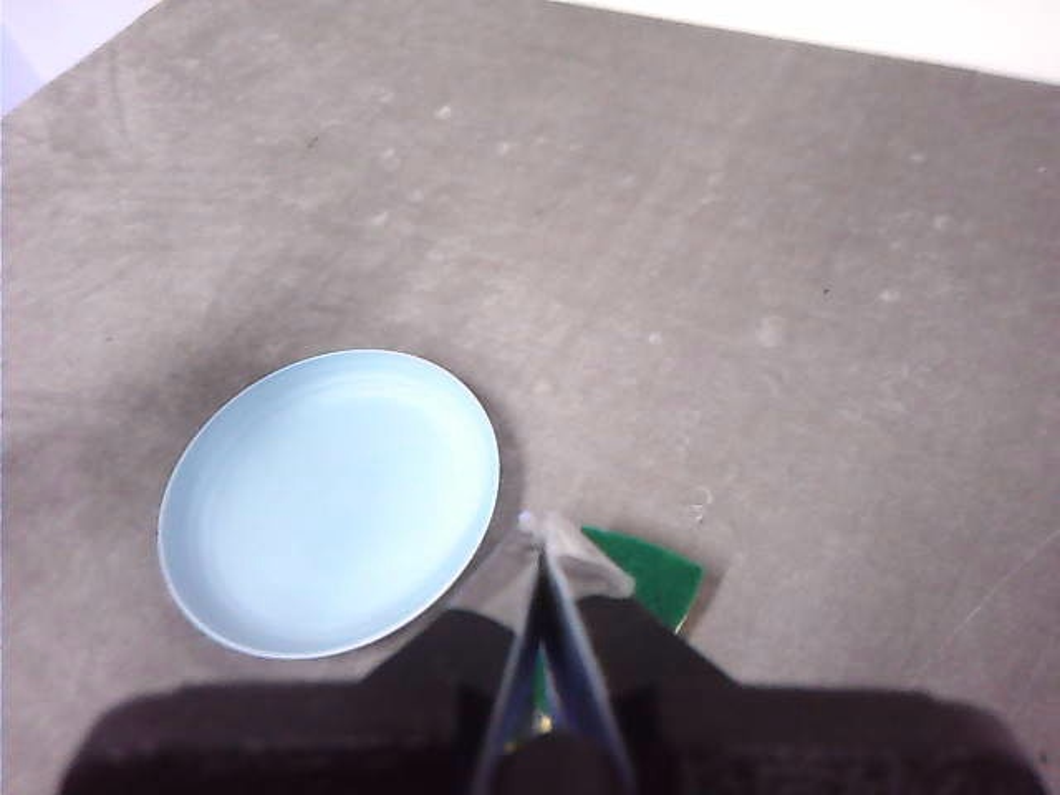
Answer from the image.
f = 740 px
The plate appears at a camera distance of eighteen inches.
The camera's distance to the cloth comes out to fifteen inches.
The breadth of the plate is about eight inches.
